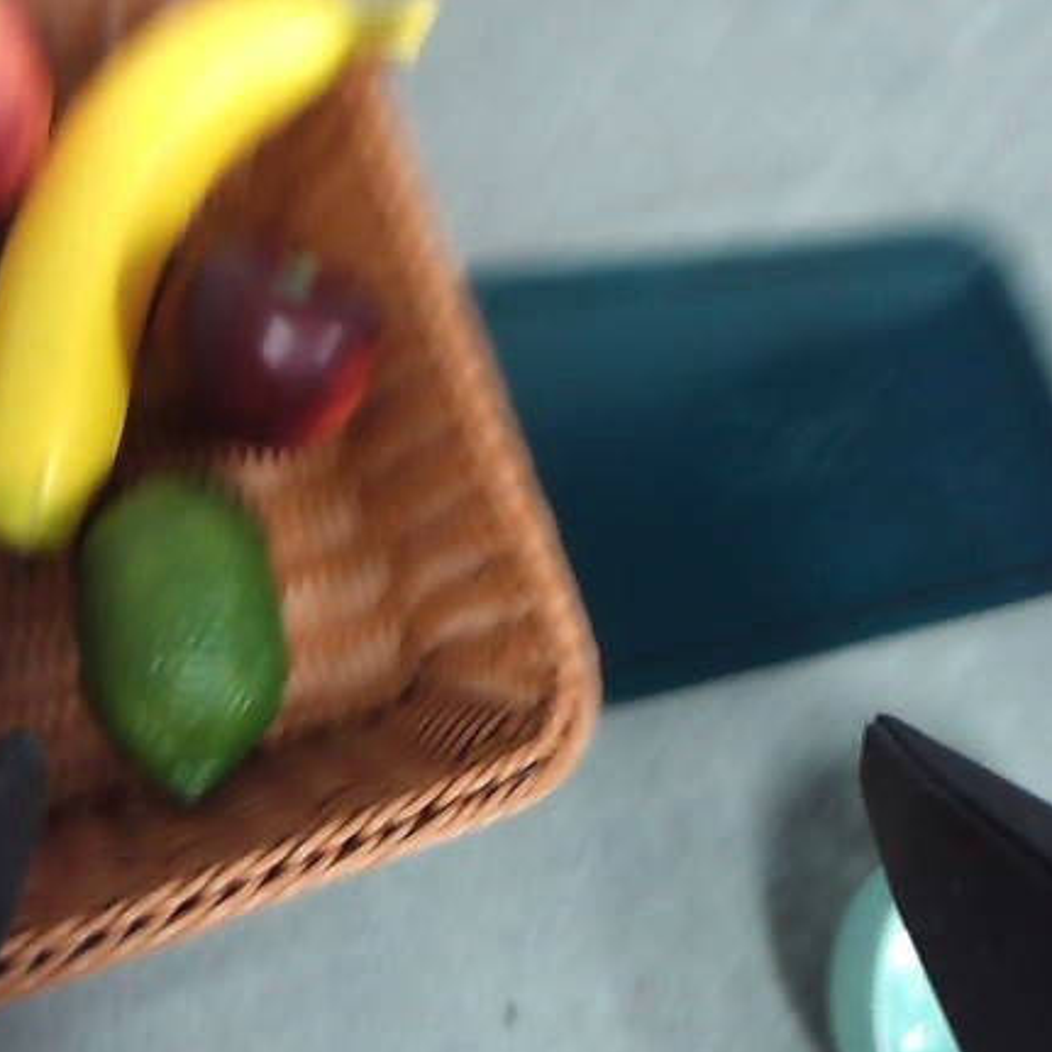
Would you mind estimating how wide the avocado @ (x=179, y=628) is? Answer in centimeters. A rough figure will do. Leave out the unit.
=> 5
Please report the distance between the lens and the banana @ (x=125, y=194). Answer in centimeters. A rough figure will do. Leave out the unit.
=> 32
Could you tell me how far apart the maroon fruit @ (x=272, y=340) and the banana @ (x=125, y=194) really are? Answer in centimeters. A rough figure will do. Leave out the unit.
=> 7
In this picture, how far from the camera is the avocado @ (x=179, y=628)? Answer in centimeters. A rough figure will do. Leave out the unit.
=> 28
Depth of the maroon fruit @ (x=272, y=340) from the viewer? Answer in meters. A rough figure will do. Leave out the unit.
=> 0.30
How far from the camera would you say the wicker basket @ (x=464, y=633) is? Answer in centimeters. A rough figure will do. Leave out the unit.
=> 33
